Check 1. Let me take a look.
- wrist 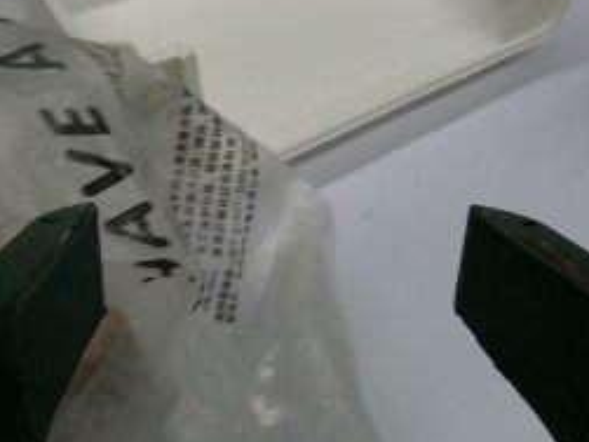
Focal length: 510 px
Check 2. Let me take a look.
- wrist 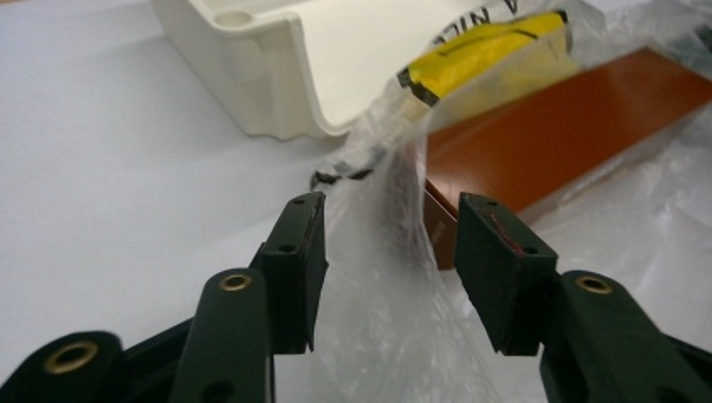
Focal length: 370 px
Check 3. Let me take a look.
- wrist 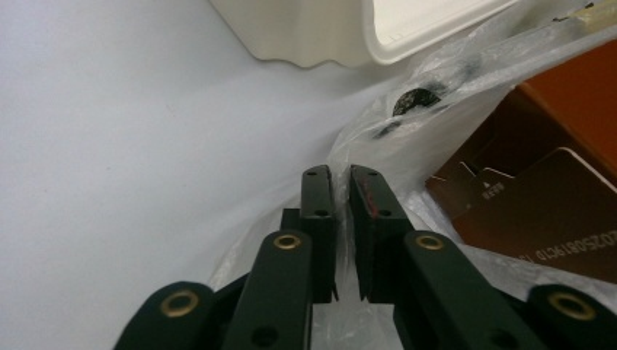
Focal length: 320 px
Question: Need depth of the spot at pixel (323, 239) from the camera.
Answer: 2.9 inches.

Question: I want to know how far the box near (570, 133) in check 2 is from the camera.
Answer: 6.3 inches.

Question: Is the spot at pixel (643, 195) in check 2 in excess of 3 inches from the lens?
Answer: Yes.

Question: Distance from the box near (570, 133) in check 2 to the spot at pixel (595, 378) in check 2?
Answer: 5.4 inches.

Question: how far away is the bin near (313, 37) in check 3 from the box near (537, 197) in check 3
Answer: 3.7 inches.

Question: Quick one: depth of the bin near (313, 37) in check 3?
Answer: 4.9 inches.

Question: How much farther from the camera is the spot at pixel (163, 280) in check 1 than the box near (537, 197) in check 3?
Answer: 2.5 inches.

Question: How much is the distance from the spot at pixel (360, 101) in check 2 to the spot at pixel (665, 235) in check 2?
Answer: 7.6 inches.

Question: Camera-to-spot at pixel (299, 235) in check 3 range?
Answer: 2.7 inches.

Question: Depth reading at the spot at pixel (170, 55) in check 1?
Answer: 6.7 inches.

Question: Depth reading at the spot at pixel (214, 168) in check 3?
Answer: 4.7 inches.

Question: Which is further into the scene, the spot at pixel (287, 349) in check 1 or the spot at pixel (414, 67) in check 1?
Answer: The spot at pixel (414, 67) in check 1.

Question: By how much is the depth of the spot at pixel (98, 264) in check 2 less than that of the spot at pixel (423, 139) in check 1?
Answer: 4.3 inches.

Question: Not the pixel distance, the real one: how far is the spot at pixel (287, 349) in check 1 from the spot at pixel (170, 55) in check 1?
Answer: 4.5 inches.

